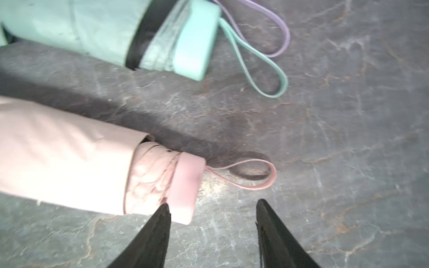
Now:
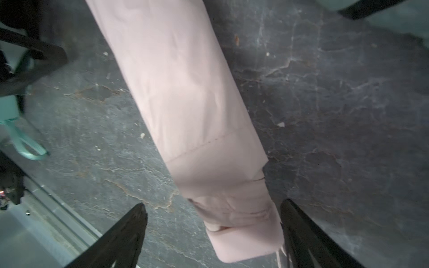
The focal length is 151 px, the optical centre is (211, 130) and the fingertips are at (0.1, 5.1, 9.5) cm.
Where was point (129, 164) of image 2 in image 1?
[36, 237]
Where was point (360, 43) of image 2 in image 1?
[156, 77]
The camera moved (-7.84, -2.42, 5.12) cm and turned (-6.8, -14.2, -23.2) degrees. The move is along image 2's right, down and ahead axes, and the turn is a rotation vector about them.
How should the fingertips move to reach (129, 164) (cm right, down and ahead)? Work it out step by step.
Same point in image 1: (36, 237)
Lens distortion: small
With the camera's turn undone = (36, 237) rotated by (6.8, 14.2, 23.2) degrees = (93, 143)
Shift in x = 93 - 129 = -36 px
Pixels from centre = 93 - 211 = -118 px
Depth = (focal length × move right - pixels from centre × move ahead) / shift = (151 × (-7.84) - (-118) × 5.12) / (-36) = (-1183.84 - (-604.16)) / (-36) = -579.68 / (-36) = 16.1 cm
Right of the camera ≈ -8.8 cm
Down from the camera ≈ 3.4 cm
From the fingertips = (right, down, depth) - fingertips = (-8.8, 3.4, 16.1) - (0.1, 5.1, 9.5) = (-8.9, -1.7, 6.6) cm
Between the fingers? no
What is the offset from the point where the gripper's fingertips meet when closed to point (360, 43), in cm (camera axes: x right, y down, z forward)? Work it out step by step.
Same point in image 1: (156, 77)
Lens distortion: small
With the camera's turn undone = (156, 77) rotated by (6.8, 14.2, 23.2) degrees = (222, 48)
Shift in x = 222 - 360 = -138 px
Pixels from centre = 222 - 211 = 11 px
Depth = (focal length × move right - pixels from centre × move ahead) / shift = (151 × (-7.84) - 11 × 5.12) / (-138) = (-1183.84 - 56.32) / (-138) = -1240.16 / (-138) = 9.0 cm
Right of the camera ≈ 8.9 cm
Down from the camera ≈ -4.9 cm
From the fingertips = (right, down, depth) - fingertips = (8.9, -4.9, 9.0) - (0.1, 5.1, 9.5) = (8.8, -10.0, -0.5) cm
Between the fingers? no
